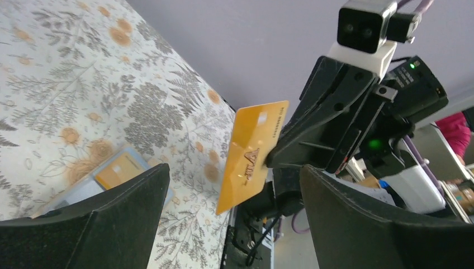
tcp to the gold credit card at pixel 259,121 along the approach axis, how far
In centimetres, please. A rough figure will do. 3 cm
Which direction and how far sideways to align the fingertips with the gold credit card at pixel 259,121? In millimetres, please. Right by 16 mm
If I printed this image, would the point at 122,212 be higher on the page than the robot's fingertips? No
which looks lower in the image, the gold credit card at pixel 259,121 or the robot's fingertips The robot's fingertips
